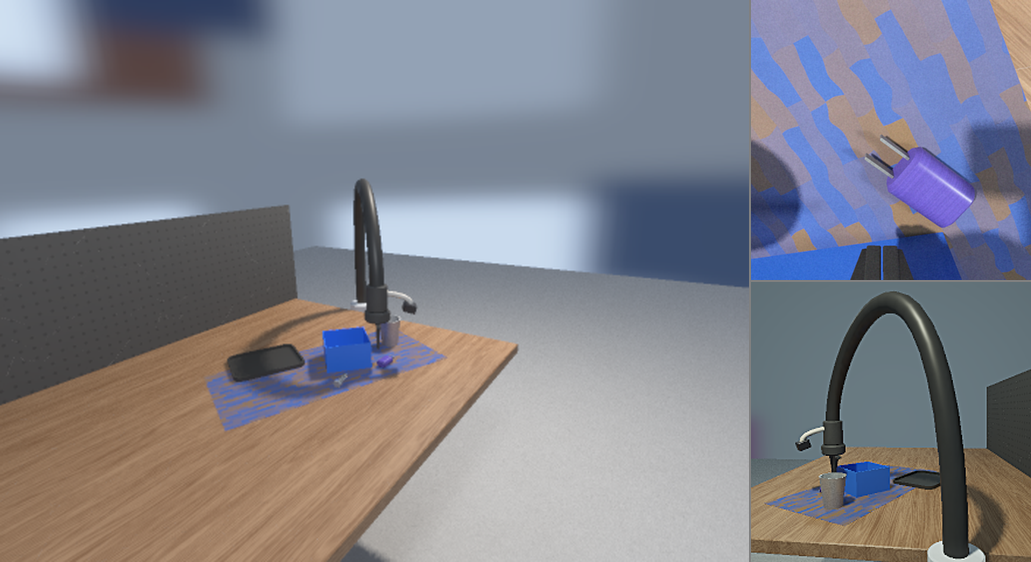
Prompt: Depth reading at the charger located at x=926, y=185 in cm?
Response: 13.5

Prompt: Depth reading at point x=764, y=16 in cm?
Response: 12.3

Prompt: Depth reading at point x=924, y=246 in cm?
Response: 15.7

